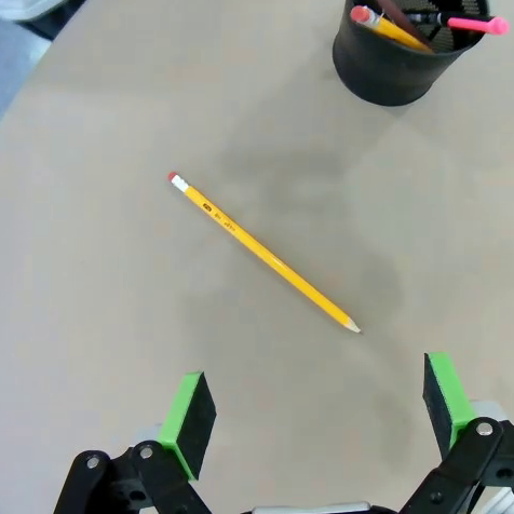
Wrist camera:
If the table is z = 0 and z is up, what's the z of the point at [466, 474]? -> 0.217 m
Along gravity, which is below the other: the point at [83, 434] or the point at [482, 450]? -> the point at [83, 434]
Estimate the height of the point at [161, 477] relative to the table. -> 0.208 m
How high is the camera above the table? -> 0.288 m
